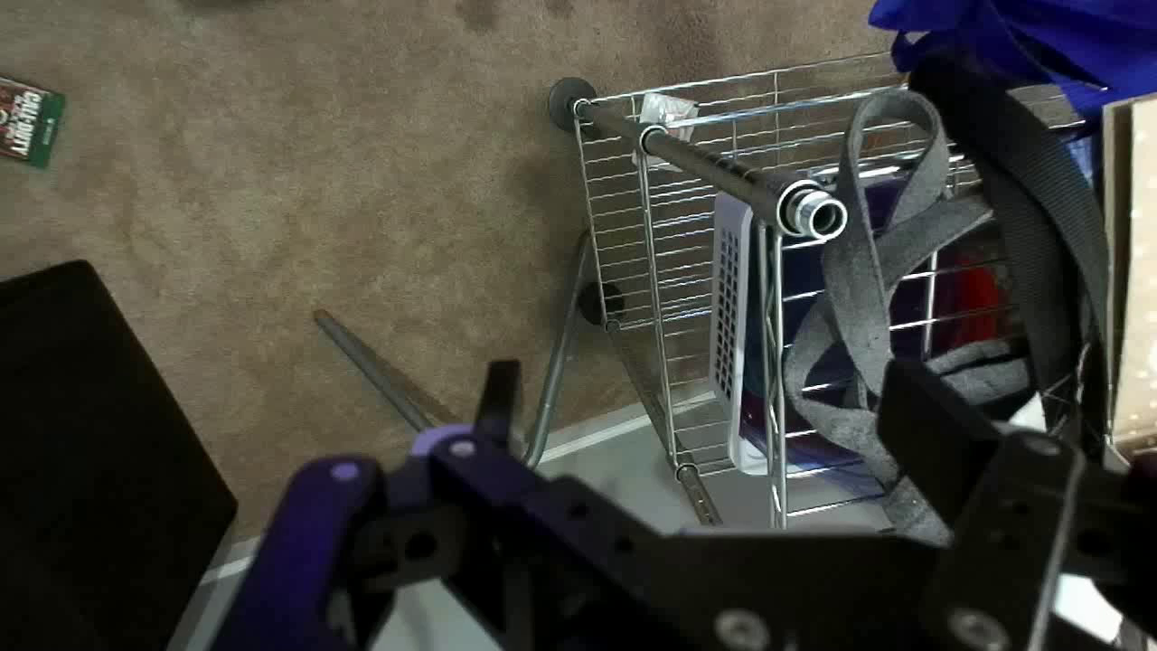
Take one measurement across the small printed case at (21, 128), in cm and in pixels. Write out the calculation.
Actual size ≈ 13.1 cm
Edge pixels: (13, 159), (34, 86)
Apparent size = sqrt((34 - 13)^2 + (159 - 86)^2) = 76 px
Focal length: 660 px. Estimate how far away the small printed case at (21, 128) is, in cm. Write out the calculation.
Distance from the camera = focal length * actual size / apparent size = 660 * 13.1 / 76 = 113.8 cm
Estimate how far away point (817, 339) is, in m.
0.365
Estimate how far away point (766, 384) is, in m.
0.396
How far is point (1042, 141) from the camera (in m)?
0.333
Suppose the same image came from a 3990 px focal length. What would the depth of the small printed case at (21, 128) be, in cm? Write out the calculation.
Distance from the camera = focal length * actual size / apparent size = 3990 * 13.1 / 76 = 687.8 cm
